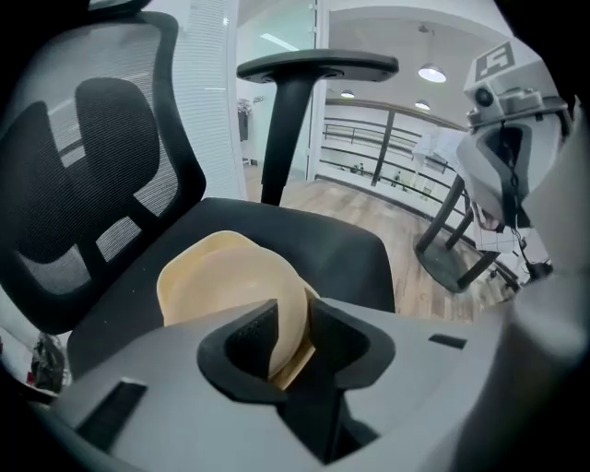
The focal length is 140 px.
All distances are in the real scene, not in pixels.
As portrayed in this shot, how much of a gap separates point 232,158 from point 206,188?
264 mm

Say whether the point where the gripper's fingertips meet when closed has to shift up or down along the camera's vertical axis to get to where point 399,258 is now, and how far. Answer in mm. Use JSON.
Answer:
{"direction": "down", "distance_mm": 105}

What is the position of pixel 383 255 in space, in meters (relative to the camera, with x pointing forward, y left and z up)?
(0.209, -0.153, -0.038)

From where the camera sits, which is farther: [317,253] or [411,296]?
[411,296]

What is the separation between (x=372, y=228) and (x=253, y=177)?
1561 millimetres

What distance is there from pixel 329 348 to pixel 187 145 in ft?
1.33

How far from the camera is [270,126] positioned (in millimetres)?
211

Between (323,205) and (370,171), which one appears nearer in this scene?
(323,205)

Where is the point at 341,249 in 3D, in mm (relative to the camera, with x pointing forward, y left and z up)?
(219, -80, -26)

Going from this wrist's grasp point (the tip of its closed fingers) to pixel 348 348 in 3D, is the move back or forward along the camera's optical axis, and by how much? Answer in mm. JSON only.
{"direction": "back", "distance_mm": 50}

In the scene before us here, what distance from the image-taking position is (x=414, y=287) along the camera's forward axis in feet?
1.93

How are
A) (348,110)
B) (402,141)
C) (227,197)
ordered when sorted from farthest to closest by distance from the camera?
(348,110) > (402,141) > (227,197)

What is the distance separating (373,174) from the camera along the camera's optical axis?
1.36 m

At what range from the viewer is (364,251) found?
21.7 centimetres

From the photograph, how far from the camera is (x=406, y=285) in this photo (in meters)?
0.60

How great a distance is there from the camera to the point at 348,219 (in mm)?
1045

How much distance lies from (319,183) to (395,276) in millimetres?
1301

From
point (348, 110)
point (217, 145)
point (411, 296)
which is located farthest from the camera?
point (348, 110)

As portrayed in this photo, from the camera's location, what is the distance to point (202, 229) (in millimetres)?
247

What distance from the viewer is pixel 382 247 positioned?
8.77 inches

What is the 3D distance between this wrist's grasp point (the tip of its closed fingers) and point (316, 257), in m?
0.10

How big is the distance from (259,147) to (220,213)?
2046 mm

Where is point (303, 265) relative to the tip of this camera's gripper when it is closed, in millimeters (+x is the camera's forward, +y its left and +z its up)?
(84, -7, 9)

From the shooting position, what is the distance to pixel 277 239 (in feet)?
0.76

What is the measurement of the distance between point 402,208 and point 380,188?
342mm

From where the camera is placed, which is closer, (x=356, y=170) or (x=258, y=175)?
(x=356, y=170)

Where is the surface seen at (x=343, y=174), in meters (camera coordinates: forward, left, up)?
(1.637, -0.649, 0.763)
